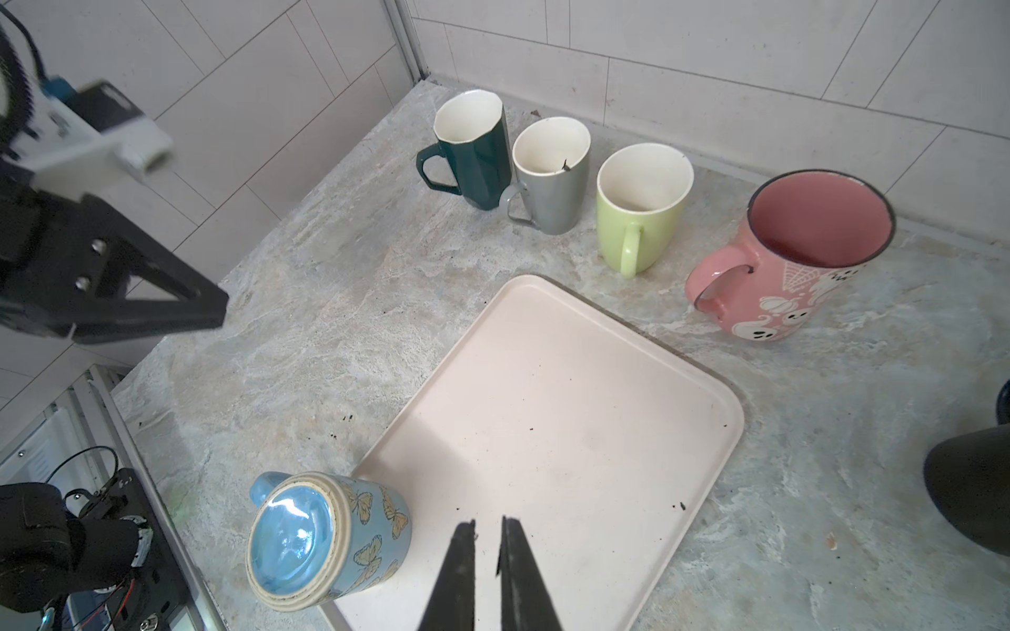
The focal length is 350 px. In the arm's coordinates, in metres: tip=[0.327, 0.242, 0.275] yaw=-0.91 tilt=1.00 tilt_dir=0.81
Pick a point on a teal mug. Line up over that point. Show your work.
Teal mug: at (331, 524)
Going straight down, the gripper lands at: (549, 549)
Error right in the picture ~ -0.142 m
Error up in the picture ~ 0.016 m
Picture right, in the arm's axes = (cos(yaw), sin(yaw)) = (cos(-0.91), sin(-0.91)) = (0.614, -0.790)
Picture up, in the arm's axes = (-sin(yaw), cos(yaw)) = (0.790, 0.614)
Move = error right * picture right + error up * picture up = -0.142 * (0.614, -0.790) + 0.016 * (0.790, 0.614) = (-0.075, 0.122) m
Target = tip + move = (0.327, 0.242) + (-0.075, 0.122) = (0.252, 0.364) m
Distance to move = sqrt((-0.075)**2 + 0.122**2) = 0.143 m
Lined up before the move (within 0.02 m)? 0.143 >= 0.02, so no
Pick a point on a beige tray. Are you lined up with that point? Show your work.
Beige tray: at (563, 426)
Going straight down, the gripper lands at: (549, 549)
Error right in the picture ~ 0.023 m
Error up in the picture ~ 0.100 m
Picture right, in the arm's axes = (cos(yaw), sin(yaw)) = (cos(-0.91), sin(-0.91)) = (0.614, -0.790)
Picture up, in the arm's axes = (-sin(yaw), cos(yaw)) = (0.790, 0.614)
Move = error right * picture right + error up * picture up = 0.023 * (0.614, -0.790) + 0.100 * (0.790, 0.614) = (0.093, 0.043) m
Target = tip + move = (0.327, 0.242) + (0.093, 0.043) = (0.420, 0.285) m
Distance to move = sqrt(0.093**2 + 0.043**2) = 0.102 m
Lined up (within 0.02 m)? 0.102 >= 0.02, so no
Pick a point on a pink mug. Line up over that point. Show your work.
Pink mug: at (818, 226)
Going straight down, the gripper lands at: (549, 549)
Error right in the picture ~ 0.244 m
Error up in the picture ~ 0.212 m
Picture right, in the arm's axes = (cos(yaw), sin(yaw)) = (cos(-0.91), sin(-0.91)) = (0.614, -0.790)
Picture up, in the arm's axes = (-sin(yaw), cos(yaw)) = (0.790, 0.614)
Move = error right * picture right + error up * picture up = 0.244 * (0.614, -0.790) + 0.212 * (0.790, 0.614) = (0.317, -0.063) m
Target = tip + move = (0.327, 0.242) + (0.317, -0.063) = (0.644, 0.179) m
Distance to move = sqrt(0.317**2 + (-0.063)**2) = 0.323 m
Lined up before the move (within 0.02 m)? 0.323 >= 0.02, so no
